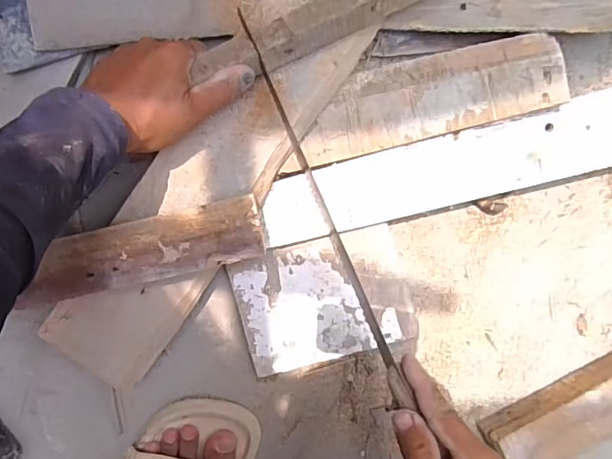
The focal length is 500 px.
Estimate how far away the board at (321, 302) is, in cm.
51.5
